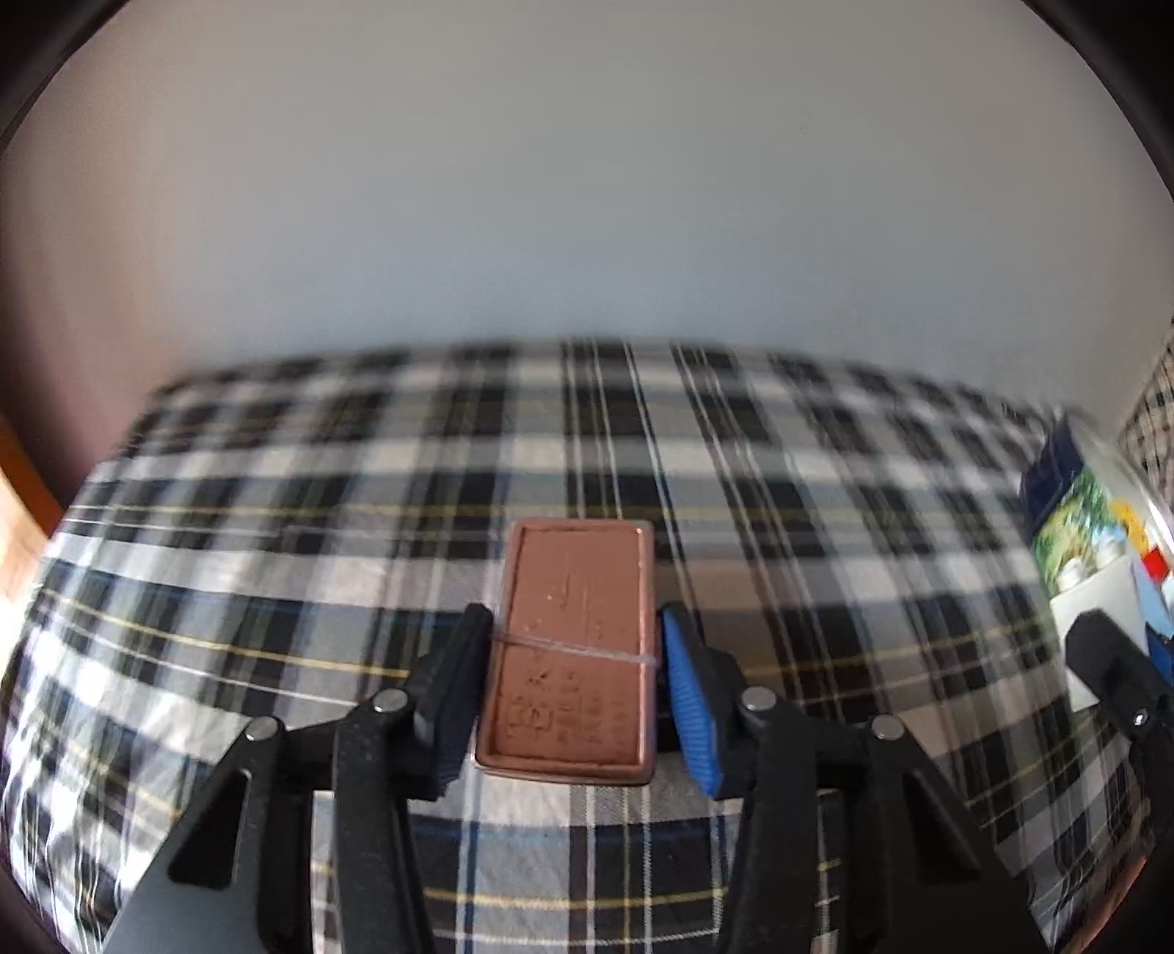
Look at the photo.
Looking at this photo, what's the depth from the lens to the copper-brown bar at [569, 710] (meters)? 0.095m
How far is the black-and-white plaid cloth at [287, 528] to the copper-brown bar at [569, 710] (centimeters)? 14.6cm
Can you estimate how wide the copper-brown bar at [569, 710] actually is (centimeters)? 4.1cm
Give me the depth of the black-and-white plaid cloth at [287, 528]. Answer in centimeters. 16.5cm
